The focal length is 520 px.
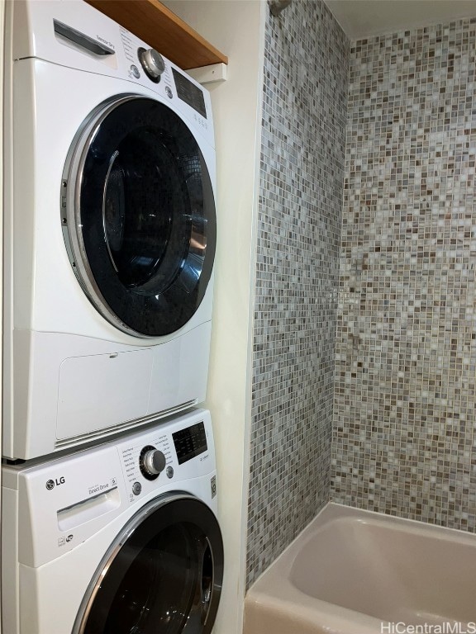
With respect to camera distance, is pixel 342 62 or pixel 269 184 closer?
pixel 269 184

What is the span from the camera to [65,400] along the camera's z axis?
3.43 feet

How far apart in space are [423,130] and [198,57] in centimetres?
98

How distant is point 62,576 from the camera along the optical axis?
3.29 ft

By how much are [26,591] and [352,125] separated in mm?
1944

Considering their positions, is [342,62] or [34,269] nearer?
[34,269]

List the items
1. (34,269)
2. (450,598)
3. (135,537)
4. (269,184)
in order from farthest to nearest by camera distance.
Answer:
(450,598)
(269,184)
(135,537)
(34,269)

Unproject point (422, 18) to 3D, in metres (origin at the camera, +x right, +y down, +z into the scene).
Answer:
(0.69, -1.12, 1.96)

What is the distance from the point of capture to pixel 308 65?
1.79 m

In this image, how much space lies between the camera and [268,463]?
1.64m

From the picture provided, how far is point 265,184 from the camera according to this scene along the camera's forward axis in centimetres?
154

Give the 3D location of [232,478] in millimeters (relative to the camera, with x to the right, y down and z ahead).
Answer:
(-16, 470, 1526)

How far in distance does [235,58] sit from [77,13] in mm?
577

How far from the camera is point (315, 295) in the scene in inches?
76.8

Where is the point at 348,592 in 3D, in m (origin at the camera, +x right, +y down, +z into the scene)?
(0.40, 1.00, 1.90)

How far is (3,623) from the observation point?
100 centimetres

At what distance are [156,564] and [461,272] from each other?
1.47 meters

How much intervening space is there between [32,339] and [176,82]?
0.78 meters

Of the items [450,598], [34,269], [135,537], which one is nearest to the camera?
[34,269]

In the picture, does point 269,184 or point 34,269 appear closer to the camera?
point 34,269

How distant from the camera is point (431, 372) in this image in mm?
2025

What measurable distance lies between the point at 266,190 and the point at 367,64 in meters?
0.95

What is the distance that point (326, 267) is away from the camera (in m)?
2.04
